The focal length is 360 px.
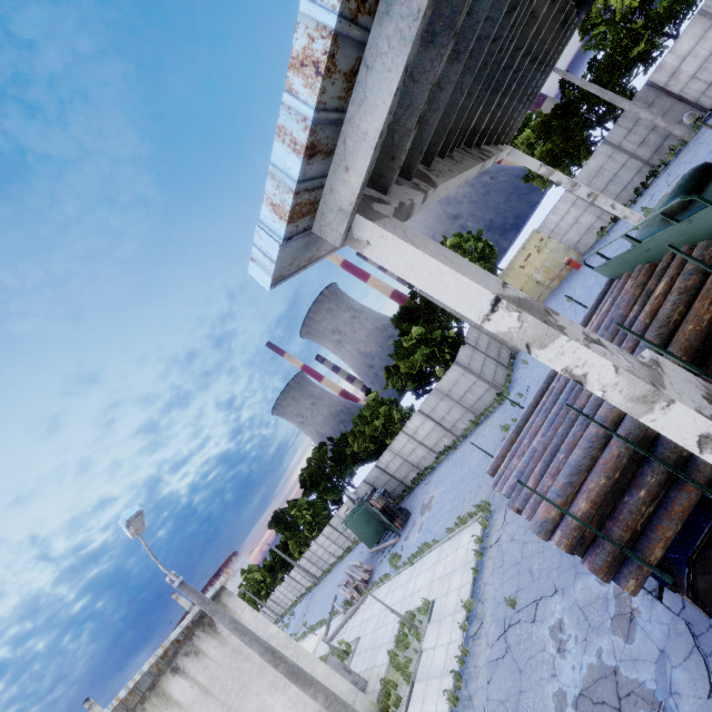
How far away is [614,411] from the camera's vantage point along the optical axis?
224 inches

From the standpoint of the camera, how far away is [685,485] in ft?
17.7

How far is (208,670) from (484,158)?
60.6ft

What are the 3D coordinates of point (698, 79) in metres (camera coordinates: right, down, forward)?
(18.23, -14.73, 18.97)

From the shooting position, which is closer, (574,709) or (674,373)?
(674,373)

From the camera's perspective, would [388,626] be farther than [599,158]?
No

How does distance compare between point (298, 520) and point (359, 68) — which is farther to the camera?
point (298, 520)

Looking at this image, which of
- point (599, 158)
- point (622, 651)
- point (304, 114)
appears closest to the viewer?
point (304, 114)

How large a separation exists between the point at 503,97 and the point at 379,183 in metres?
7.81

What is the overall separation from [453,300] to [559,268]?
27711 mm

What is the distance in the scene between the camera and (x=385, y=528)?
101 feet

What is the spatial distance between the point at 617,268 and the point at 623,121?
19.8 metres

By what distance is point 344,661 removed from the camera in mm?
21344

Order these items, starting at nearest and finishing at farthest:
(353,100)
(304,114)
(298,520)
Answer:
(304,114) < (353,100) < (298,520)

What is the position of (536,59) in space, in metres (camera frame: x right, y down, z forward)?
(4.69, -7.69, 9.23)

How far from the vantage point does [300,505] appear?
4806 cm

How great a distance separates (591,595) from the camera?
27.7 ft

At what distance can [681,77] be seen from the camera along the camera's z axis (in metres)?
19.2

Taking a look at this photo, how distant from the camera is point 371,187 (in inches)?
147

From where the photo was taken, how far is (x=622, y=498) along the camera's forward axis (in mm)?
5574

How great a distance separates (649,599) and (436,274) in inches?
343

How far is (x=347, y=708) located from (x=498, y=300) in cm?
1137

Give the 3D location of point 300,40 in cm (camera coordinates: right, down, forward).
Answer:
(-32, -184, 208)
